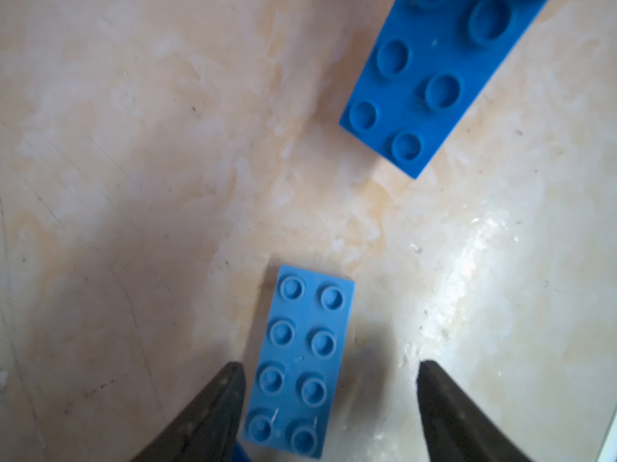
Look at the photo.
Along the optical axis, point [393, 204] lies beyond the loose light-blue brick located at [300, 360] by 2.5 centimetres.
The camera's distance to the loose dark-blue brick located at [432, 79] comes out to 6.9 centimetres.
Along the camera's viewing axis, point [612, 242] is 11.1 centimetres out.
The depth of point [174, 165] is 13.7 centimetres.
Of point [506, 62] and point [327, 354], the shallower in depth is point [327, 354].
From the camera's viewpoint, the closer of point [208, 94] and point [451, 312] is point [451, 312].
